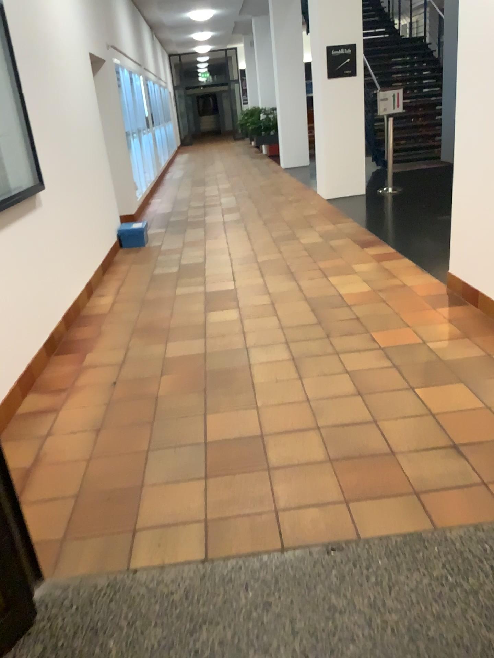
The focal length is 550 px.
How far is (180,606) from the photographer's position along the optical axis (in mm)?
1614

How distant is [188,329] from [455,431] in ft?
6.36

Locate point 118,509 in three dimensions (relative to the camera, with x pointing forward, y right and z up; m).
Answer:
(2.05, -0.48, -0.70)

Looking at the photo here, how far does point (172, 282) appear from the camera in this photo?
4.73 meters

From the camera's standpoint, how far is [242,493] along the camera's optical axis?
2.05 meters

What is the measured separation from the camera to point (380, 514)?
1879 mm

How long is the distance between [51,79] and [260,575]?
405 centimetres

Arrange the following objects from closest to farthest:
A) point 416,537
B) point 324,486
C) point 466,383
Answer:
point 416,537 → point 324,486 → point 466,383

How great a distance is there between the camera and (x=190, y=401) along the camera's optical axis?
2777mm

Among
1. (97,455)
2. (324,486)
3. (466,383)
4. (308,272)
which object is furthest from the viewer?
(308,272)

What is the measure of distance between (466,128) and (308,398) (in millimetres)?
2019

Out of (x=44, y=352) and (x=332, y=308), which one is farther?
(x=332, y=308)

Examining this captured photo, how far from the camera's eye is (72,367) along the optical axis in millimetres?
3299

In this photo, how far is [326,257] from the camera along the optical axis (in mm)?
4953

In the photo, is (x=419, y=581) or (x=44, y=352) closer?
(x=419, y=581)

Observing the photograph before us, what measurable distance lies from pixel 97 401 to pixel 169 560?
4.09 ft

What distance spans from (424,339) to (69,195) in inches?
116

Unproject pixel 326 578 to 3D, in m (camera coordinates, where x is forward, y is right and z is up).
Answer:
(1.65, 0.24, -0.77)

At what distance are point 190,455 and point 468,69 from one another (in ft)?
9.07

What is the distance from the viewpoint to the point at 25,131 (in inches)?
132

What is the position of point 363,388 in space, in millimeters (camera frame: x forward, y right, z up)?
(2701, 576, -327)

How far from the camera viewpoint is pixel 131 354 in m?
3.40

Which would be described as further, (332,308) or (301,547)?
(332,308)
